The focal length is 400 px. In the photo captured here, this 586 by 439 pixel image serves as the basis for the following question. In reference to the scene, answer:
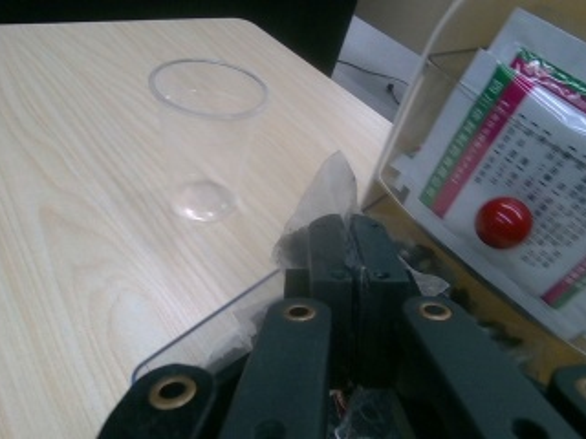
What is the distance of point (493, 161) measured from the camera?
0.435ft

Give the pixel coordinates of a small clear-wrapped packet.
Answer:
[321, 207]

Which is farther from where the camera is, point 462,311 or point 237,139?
point 237,139

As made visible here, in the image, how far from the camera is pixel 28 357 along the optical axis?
200 millimetres

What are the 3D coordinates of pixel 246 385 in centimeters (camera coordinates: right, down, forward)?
(-0.6, 2.3, 5.5)

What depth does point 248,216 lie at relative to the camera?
30.0cm

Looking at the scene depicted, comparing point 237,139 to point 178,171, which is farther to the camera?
point 178,171

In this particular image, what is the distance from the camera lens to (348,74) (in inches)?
82.47

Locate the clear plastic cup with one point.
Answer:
[206, 138]

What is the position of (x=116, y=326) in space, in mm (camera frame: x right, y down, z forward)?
(-97, 59, 220)

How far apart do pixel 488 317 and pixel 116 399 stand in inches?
7.36

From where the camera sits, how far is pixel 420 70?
6.11 inches

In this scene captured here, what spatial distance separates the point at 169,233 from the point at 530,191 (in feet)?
0.721

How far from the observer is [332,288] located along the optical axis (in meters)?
0.081

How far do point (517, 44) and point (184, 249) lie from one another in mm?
216

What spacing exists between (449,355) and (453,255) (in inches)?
4.25

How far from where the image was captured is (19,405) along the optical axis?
18.5cm

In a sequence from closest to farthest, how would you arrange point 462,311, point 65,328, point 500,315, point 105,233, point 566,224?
point 462,311, point 566,224, point 500,315, point 65,328, point 105,233

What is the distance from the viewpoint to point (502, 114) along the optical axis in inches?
4.99
